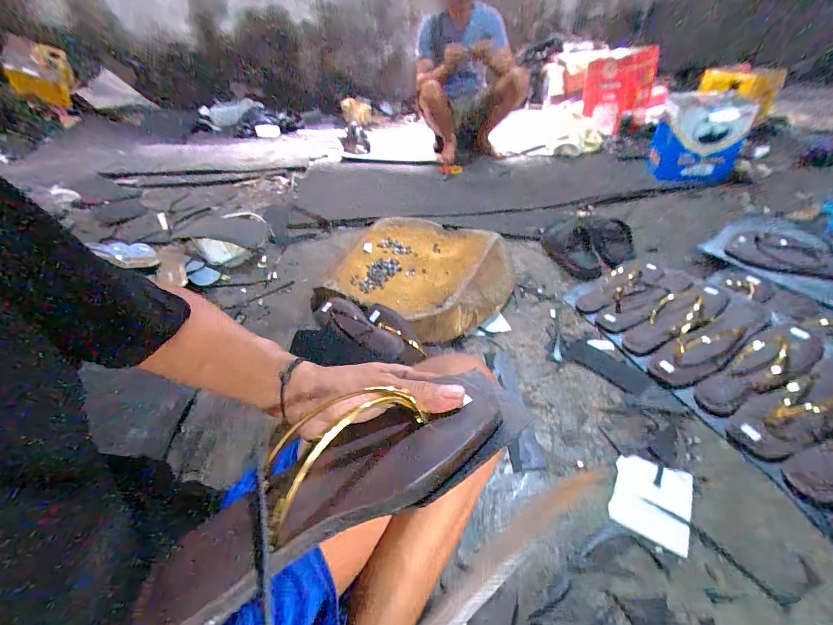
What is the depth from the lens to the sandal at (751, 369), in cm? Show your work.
Edges: (697, 404), (816, 334)
Real span across the view ≈ 25.2 cm
Span in the image = √((816 − 697)² + (404 − 334)²) = 138 px
Focal length ≈ 350 px
Depth = focal length × real span ÷ span in the image = 350 × 25.2 ÷ 138 = 63.9 cm
